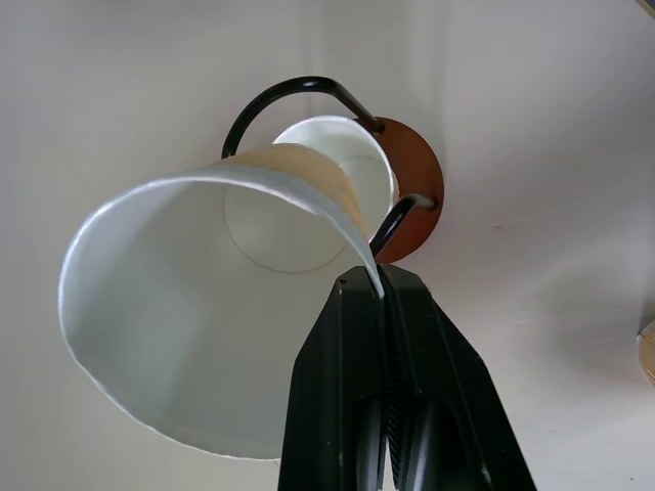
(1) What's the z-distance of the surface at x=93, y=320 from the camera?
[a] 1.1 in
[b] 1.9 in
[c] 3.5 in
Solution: c
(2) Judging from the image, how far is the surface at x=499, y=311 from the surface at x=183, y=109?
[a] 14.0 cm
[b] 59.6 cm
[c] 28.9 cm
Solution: c
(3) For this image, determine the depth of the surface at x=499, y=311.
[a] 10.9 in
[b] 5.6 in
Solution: a
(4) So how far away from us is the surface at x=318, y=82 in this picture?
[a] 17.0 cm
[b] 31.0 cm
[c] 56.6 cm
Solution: a
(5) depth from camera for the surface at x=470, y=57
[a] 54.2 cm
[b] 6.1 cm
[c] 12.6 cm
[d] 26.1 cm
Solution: d
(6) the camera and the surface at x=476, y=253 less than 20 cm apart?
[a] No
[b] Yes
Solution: a
